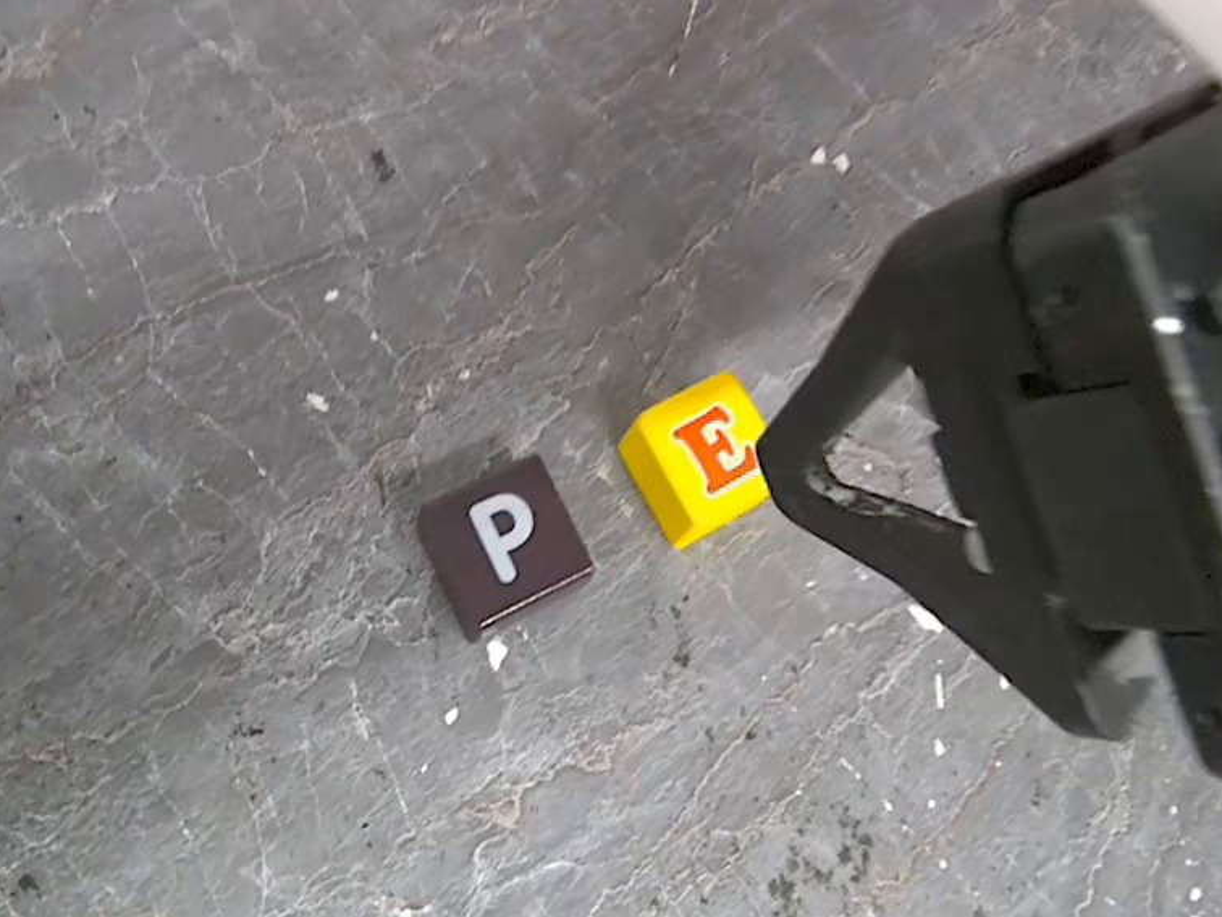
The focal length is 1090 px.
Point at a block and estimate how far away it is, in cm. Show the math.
Location: (692, 461)
Opposite edges: (668, 398), (736, 518)
Span in pixels = sqrt((736 - 668)^2 + (518 - 398)^2) = 138 px
Physical span ≈ 3.1 cm
Distance = focal length * physical span / span in pixels = 1090 * 3.1 / 138 = 24.5 cm
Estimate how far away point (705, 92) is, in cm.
31.7
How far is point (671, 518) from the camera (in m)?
0.257
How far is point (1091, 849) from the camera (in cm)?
26.6
